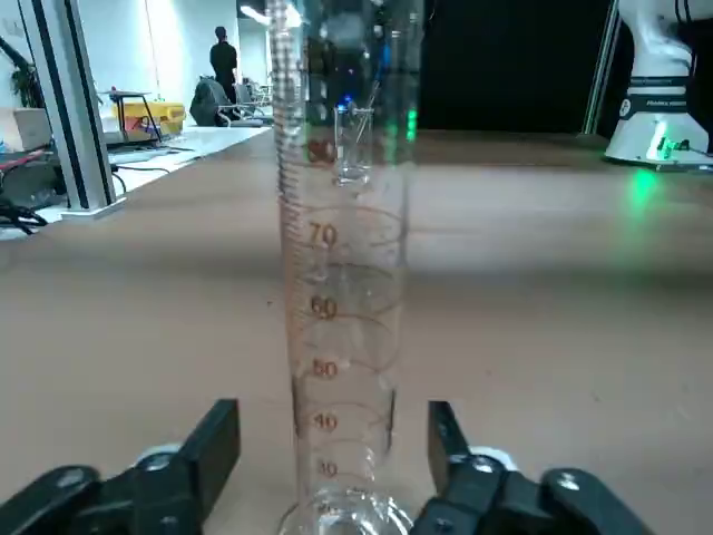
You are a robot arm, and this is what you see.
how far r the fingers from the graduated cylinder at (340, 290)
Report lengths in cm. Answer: 7.4 centimeters
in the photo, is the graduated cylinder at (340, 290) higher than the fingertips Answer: yes
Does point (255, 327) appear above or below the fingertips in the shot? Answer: above
